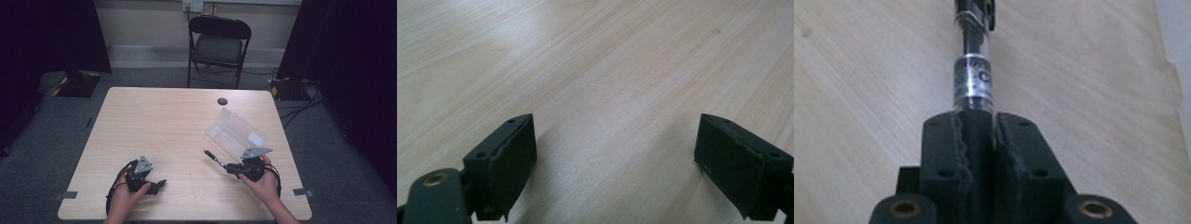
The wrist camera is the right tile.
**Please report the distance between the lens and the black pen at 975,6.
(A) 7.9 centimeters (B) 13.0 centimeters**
(B)

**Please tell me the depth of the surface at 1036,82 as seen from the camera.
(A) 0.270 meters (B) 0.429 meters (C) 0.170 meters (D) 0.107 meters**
(C)

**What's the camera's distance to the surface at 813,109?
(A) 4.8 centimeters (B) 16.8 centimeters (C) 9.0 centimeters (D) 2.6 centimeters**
(B)

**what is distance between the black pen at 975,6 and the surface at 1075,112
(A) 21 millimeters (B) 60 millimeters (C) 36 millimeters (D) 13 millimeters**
(B)

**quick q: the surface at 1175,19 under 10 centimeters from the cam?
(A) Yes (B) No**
(B)

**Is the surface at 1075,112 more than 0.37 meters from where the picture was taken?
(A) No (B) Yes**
(A)

